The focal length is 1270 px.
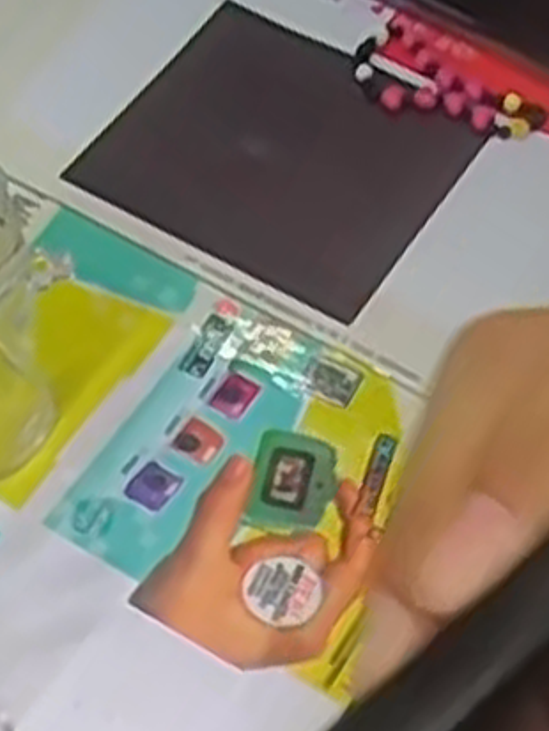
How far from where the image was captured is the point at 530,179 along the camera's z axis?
611mm

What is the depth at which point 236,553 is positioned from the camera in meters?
0.468

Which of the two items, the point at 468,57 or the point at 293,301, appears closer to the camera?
the point at 293,301

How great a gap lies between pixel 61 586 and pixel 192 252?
0.531 ft

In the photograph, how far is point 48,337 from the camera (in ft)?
1.722

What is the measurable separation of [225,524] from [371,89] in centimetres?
23.8

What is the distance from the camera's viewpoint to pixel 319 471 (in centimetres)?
49.2

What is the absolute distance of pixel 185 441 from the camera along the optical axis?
0.497 metres

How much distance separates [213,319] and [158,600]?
129mm

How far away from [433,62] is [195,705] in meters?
0.337

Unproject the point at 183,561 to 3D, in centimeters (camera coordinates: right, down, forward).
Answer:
(-3.4, 7.3, 46.5)

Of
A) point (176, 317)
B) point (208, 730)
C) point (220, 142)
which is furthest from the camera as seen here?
point (220, 142)

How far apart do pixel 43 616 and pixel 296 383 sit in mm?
141

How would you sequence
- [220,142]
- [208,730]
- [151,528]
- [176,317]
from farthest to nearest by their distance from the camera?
[220,142] > [176,317] > [151,528] > [208,730]

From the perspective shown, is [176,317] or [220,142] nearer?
[176,317]

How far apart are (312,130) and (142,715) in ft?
0.947

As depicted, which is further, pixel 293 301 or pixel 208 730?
pixel 293 301

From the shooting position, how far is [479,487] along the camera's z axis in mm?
154

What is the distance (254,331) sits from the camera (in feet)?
1.725

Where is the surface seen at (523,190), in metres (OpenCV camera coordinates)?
(0.115, -0.080, 0.614)

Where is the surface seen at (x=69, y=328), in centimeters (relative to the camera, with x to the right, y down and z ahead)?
(-8.5, -1.5, 52.9)

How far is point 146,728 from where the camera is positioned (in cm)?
42.2

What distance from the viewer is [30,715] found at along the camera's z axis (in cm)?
42.3
